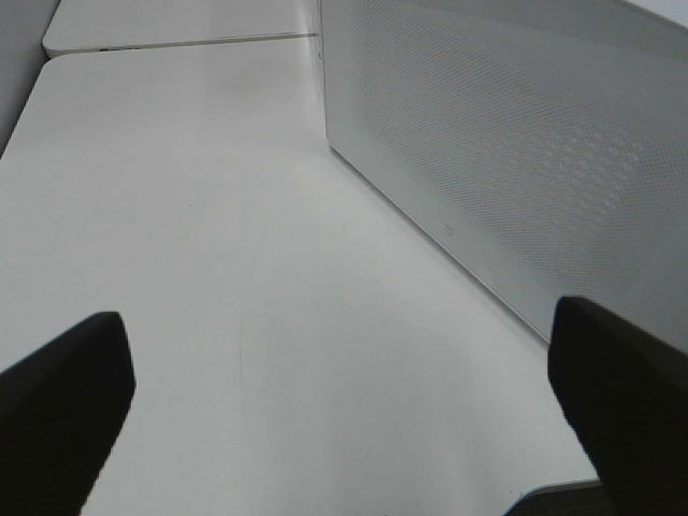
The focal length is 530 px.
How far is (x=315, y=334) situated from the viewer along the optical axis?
415 mm

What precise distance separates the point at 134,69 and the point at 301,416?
0.514 meters

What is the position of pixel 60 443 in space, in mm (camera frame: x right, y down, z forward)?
(-50, 37, 95)

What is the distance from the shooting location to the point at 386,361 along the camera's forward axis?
1.304 feet

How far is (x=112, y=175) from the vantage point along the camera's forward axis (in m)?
0.548

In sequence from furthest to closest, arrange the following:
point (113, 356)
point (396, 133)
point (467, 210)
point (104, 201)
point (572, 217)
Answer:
1. point (104, 201)
2. point (396, 133)
3. point (467, 210)
4. point (572, 217)
5. point (113, 356)

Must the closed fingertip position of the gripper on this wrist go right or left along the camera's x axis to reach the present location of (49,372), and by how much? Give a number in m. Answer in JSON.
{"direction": "left", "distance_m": 0.050}

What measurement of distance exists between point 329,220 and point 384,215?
52 mm

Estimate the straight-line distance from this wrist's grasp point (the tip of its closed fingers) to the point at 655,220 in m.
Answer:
0.221

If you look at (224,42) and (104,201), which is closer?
(104,201)

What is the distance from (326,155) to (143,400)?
0.962 feet

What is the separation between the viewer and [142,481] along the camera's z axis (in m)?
0.349

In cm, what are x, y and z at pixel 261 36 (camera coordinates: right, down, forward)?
(-10.9, -26.9, 72.2)

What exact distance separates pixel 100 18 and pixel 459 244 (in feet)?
2.109

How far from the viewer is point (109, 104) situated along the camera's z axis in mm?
631

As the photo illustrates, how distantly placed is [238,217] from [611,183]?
1.067 feet

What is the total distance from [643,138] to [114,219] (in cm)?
43.9

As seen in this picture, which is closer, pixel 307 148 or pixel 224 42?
pixel 307 148

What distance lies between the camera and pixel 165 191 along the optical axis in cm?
52.9

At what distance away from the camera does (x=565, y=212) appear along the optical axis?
1.044 feet

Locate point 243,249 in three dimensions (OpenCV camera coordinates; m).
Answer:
(-0.088, 0.014, 0.475)

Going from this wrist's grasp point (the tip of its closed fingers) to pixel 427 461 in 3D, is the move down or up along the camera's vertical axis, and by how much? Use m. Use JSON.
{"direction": "down", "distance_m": 0.117}

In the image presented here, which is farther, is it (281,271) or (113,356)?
(281,271)

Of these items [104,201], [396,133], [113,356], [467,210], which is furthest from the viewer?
[104,201]

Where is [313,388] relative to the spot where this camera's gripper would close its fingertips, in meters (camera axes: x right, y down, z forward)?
(-0.021, 0.080, 0.265)

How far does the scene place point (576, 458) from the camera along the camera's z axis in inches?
13.70

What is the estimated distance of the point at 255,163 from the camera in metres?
0.551
